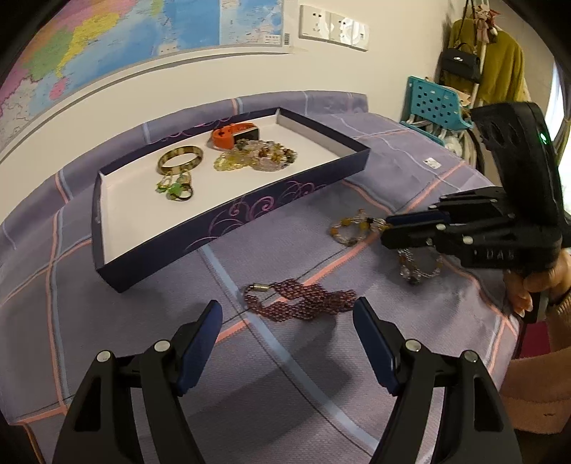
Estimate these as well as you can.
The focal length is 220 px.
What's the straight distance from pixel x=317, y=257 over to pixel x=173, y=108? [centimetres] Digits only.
34.6
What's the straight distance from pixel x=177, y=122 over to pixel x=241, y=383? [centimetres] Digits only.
37.2
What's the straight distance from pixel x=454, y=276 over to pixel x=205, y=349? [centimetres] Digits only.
20.4
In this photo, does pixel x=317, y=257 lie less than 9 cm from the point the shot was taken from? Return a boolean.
false
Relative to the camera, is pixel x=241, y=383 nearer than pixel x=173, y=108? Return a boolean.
true
